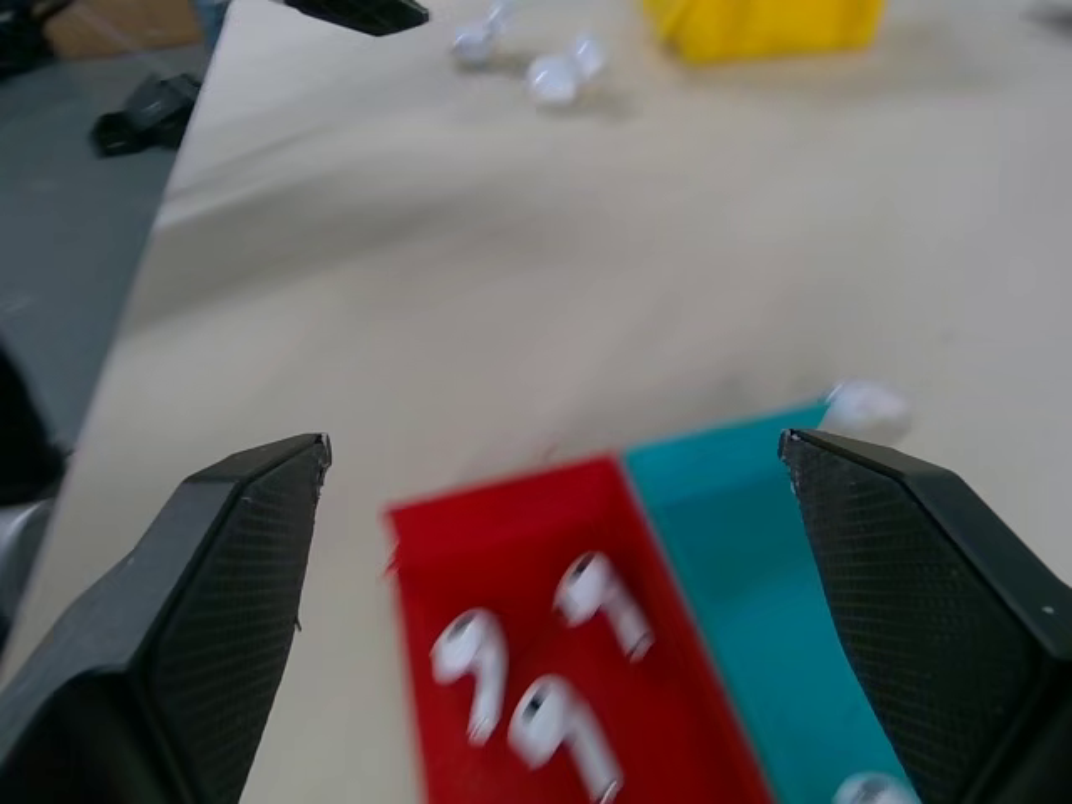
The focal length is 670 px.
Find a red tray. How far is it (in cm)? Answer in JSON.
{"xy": [587, 506], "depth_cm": 20.9}
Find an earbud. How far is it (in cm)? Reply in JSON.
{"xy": [553, 716], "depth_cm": 16.8}
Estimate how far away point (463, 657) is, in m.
0.176
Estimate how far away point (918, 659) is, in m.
0.071
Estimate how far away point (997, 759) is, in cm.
6.1
